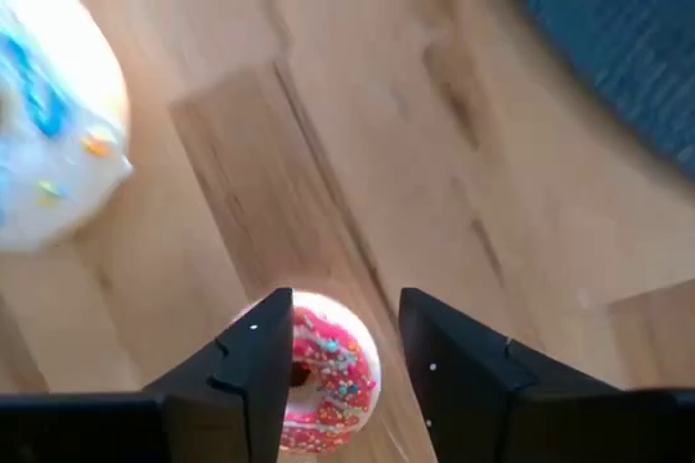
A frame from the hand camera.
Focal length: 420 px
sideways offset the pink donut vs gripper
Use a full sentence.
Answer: The arm's lateral step to align the jaws with the pink donut is 0.4 centimetres to the left.
